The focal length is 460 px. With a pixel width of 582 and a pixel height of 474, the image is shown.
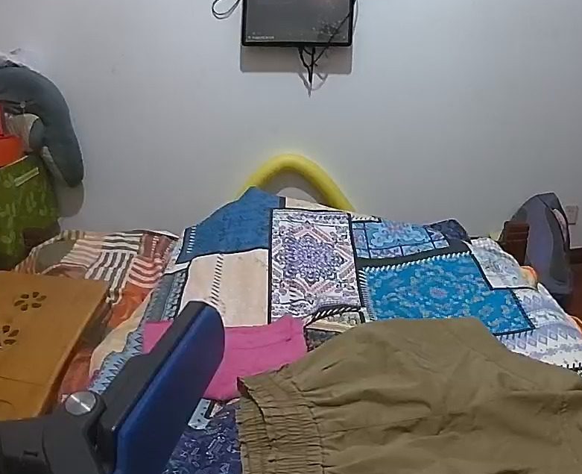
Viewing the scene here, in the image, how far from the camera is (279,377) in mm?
550

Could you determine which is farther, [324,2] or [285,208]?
[324,2]

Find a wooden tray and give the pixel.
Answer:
(1, 351)

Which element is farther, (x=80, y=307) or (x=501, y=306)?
(x=80, y=307)

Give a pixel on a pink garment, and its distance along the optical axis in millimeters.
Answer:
[255,355], 676 millimeters

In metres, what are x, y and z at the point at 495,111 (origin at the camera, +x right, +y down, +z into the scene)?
(0.808, -0.498, 1.643)

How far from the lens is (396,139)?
170.4 centimetres

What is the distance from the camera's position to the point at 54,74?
1.627 meters

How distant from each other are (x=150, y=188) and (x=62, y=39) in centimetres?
72.0

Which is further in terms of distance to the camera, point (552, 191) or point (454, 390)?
point (552, 191)

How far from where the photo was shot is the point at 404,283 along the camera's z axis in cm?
81.5

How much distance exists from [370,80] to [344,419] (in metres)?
1.431

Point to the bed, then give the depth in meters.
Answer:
(434,284), 0.774 meters

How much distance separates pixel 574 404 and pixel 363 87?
142.9 cm

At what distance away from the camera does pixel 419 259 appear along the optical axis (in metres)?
0.872

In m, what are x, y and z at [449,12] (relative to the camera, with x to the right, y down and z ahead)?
(0.570, -0.848, 1.501)

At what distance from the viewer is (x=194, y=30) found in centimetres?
156.7

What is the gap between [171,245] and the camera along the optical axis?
118.8cm

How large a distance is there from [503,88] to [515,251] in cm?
80.1

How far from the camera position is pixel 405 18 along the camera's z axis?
1521 mm
